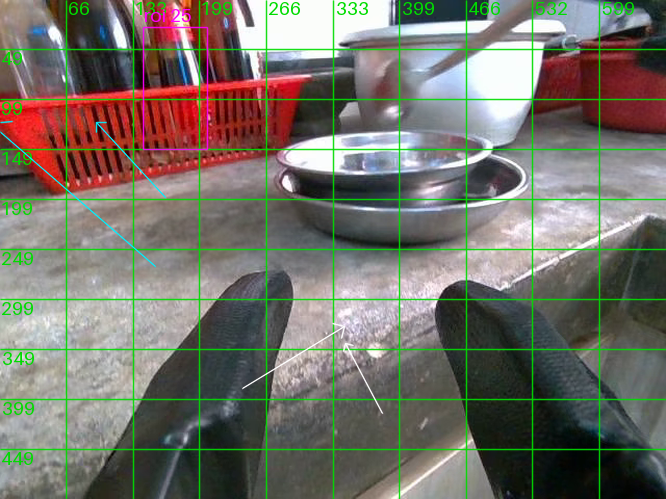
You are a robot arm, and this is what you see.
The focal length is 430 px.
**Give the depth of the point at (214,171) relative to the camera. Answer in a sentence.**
The point at (214,171) lies at roughly 43.6 cm from the camera.

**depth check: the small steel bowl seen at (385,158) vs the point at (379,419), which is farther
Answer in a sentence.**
Between the small steel bowl seen at (385,158) and the point at (379,419), the more distant from the lens is the small steel bowl seen at (385,158).

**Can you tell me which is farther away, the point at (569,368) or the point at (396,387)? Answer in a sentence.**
Comparing the point at (396,387) and the point at (569,368), the more distant object is the point at (396,387).

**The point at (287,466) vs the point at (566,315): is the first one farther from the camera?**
Nope.

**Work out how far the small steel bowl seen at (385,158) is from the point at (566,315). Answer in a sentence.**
A string stretched from the small steel bowl seen at (385,158) to the point at (566,315) would measure 16.7 cm.

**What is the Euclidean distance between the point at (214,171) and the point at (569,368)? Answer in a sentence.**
The 3D distance between the point at (214,171) and the point at (569,368) comes to 41.7 cm.

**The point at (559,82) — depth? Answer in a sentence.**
Relative to the camera, the point at (559,82) sits at a depth of 67.3 cm.

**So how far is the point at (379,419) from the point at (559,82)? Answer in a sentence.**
A string stretched from the point at (379,419) to the point at (559,82) would measure 69.1 cm.

